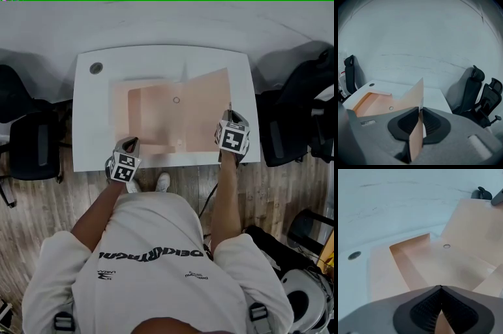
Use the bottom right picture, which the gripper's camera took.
In terms of distance to the camera, which is greater: the raised cover at (486, 228) or pixel (464, 216)?

pixel (464, 216)

Distance of pixel (446, 290) from the lens (metres)? Leave out the unit.

0.091

Tell me which of pixel (401, 185) and pixel (475, 176) is more distant from the lens.

pixel (475, 176)

Along the viewing direction, how far away is pixel (473, 296) (metres)? Leave out the unit.

0.068

I'd like the distance from the camera to pixel (433, 195). I need it in metres. Leave out the unit.

0.539

From pixel (473, 296), how far is the raised cover at (486, 228) (metres)? Leave out the unit.

0.280

I want to know how far pixel (475, 176) is from pixel (446, 290). I need it in metres. Leave out the unit.

1.190

What is the depth value of pixel (393, 179) (metres)? Leave out the unit.

0.391

